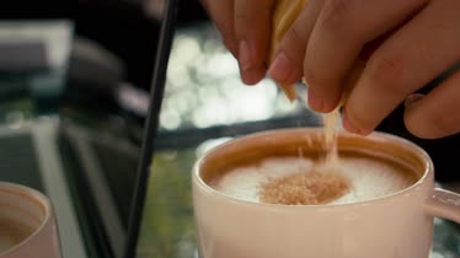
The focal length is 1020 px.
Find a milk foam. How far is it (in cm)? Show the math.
Pixel: (347, 167)
Endpoints: (214, 184), (411, 179)
Size in the image = √((411 - 214)² + (184 - 179)²) = 197 px
Actual size ≈ 7.3 cm
Depth = focal length × actual size / size in the image = 1020 × 7.3 / 197 = 37.8 cm
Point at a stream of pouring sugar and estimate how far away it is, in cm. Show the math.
Pixel: (331, 136)
Endpoints: (331, 112), (331, 166)
Size in the image = 166 - 112 = 54 px
Actual size ≈ 2.0 cm
Depth = focal length × actual size / size in the image = 1020 × 2.0 / 54 = 37.8 cm
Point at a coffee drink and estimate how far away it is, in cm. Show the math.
Pixel: (316, 181)
Endpoints: (213, 186), (415, 178)
Size in the image = √((415 - 213)² + (186 - 178)²) = 202 px
Actual size ≈ 7.4 cm
Depth = focal length × actual size / size in the image = 1020 × 7.4 / 202 = 37.4 cm
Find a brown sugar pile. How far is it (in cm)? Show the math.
Pixel: (305, 188)
Endpoints: (260, 193), (351, 184)
Size in the image = √((351 - 260)² + (193 - 184)²) = 91 px
Actual size ≈ 3.2 cm
Depth = focal length × actual size / size in the image = 1020 × 3.2 / 91 = 35.9 cm
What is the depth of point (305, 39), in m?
0.33
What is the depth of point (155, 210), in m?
0.48
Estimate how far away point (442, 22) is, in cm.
30.6
